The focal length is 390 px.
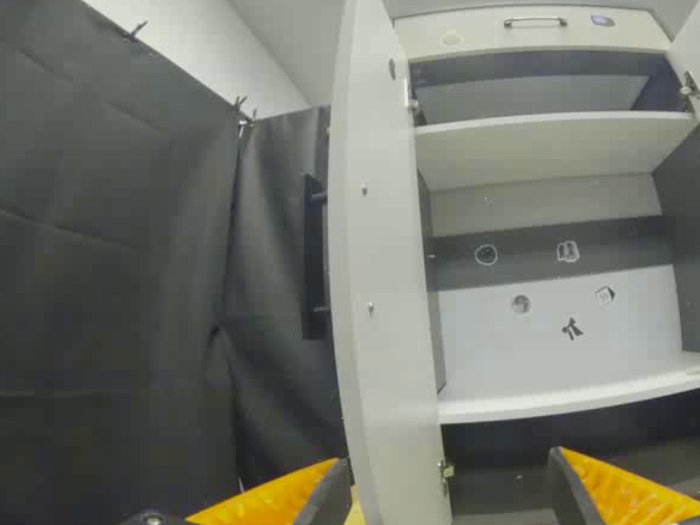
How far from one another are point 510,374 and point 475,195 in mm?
428

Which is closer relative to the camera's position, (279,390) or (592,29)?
(592,29)

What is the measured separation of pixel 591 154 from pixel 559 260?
24.5cm

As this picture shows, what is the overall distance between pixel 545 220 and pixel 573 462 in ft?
2.216

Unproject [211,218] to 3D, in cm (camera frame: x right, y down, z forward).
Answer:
(-42.6, -14.9, 110.5)

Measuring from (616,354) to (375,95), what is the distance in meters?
0.643

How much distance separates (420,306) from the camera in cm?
46.5

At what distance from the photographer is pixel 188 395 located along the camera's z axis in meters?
0.897

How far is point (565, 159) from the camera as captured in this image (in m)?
0.619

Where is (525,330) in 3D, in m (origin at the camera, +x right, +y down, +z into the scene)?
(0.329, 0.149, 0.659)

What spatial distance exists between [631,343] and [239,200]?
110.6 cm

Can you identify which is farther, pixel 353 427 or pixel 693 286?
pixel 693 286

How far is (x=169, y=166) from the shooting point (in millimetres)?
1123

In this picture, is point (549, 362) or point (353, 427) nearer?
point (353, 427)

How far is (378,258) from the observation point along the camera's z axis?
12.91 inches

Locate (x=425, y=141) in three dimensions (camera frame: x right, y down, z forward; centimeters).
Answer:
(12.2, -23.7, 61.9)

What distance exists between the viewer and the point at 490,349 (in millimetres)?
682

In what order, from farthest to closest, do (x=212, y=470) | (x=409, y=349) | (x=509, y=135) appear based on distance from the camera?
(x=212, y=470), (x=509, y=135), (x=409, y=349)

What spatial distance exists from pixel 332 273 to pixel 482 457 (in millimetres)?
634

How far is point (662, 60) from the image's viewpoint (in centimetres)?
44.2

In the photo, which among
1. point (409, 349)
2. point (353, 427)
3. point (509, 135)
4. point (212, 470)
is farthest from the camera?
point (212, 470)

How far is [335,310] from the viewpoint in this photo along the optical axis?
25.2cm

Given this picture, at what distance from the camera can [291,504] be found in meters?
0.109
